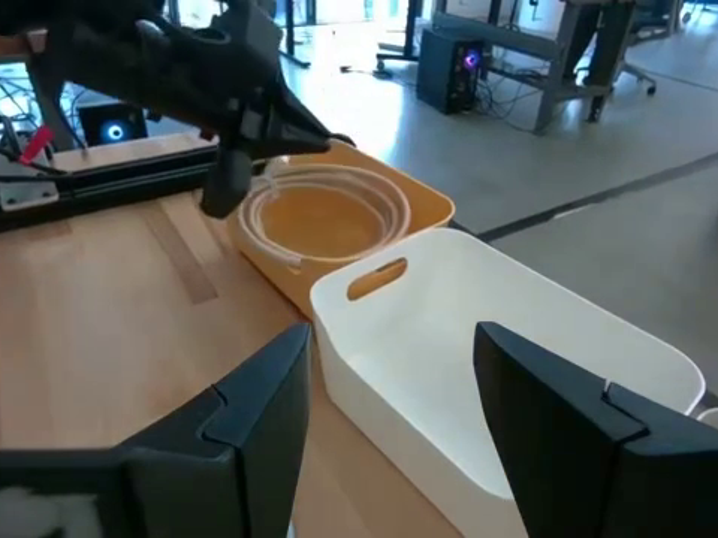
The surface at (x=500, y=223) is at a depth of 2.1 m.
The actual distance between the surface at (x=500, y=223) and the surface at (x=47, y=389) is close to 2.0 m.
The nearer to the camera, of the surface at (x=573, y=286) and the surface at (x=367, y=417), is the surface at (x=367, y=417).
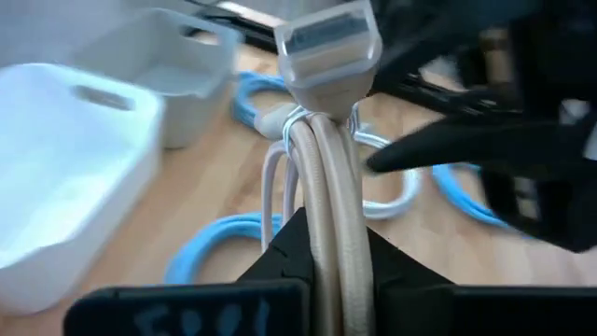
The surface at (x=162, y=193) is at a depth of 0.3 m.
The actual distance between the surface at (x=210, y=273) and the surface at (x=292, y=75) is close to 0.2 m.
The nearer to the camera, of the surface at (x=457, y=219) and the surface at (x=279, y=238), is the surface at (x=279, y=238).
